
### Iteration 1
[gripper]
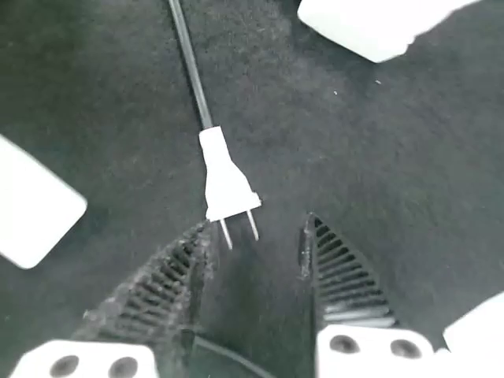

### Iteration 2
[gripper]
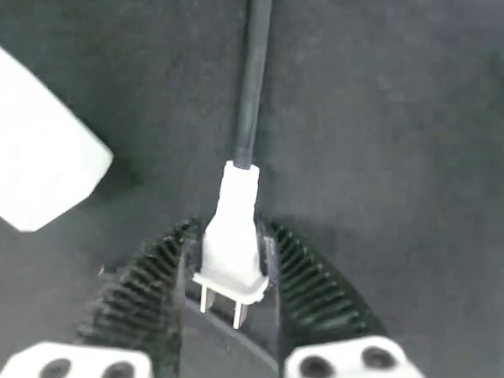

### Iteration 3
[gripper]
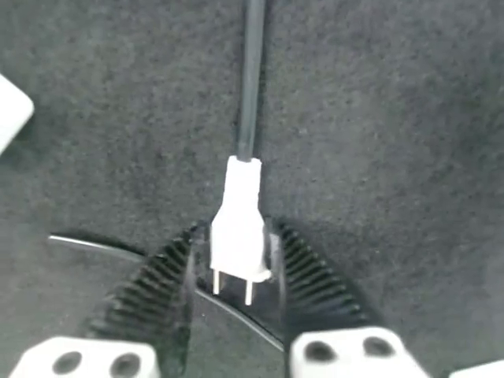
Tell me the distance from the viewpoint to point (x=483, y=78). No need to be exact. That's 4 inches.
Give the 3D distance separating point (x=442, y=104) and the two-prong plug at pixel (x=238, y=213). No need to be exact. 3 inches
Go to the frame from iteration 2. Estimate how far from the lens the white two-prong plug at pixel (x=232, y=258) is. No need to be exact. Roughly 5 inches from the viewpoint.
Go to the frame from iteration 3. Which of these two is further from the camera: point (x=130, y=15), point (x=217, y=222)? Probably point (x=217, y=222).
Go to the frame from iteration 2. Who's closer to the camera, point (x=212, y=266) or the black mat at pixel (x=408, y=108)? The black mat at pixel (x=408, y=108).
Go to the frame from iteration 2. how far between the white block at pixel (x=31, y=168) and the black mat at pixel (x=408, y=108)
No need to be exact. Approximately 4 inches.
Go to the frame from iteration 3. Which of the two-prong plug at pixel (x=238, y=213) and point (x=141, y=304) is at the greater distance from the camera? The two-prong plug at pixel (x=238, y=213), I'd say.
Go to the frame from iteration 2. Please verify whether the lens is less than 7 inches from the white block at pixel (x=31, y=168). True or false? True
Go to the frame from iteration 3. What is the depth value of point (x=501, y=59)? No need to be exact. The camera is 4 inches from point (x=501, y=59).
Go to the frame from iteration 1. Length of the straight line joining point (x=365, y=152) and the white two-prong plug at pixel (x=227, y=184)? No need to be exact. Straight line: 3 inches.
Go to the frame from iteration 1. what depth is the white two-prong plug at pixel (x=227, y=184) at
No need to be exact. The depth is 7 inches.
